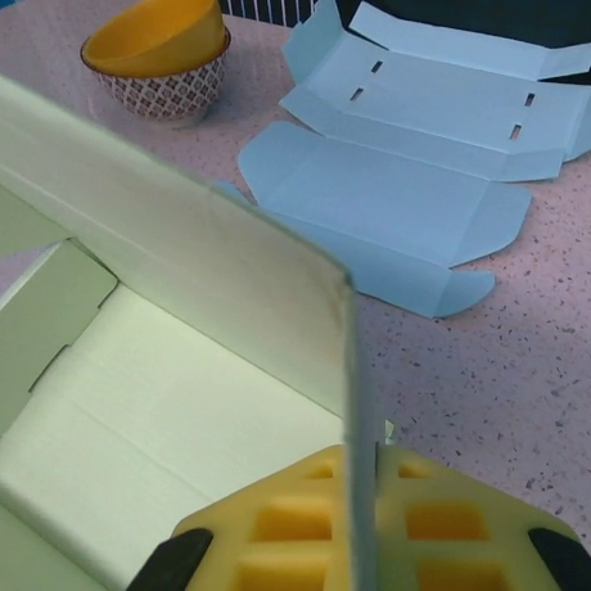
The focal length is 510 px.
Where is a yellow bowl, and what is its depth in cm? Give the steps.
Location: (161, 45)
Edges: (83, 57), (223, 17)
Size in pixels = √((223 − 83)² + (57 − 17)²) = 146 px
Actual size ≈ 11.1 cm
Depth = focal length × actual size ÷ size in pixels = 510 × 11.1 ÷ 146 = 38.8 cm
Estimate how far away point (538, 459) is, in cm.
24.1
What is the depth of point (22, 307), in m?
0.193
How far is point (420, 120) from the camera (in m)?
0.428
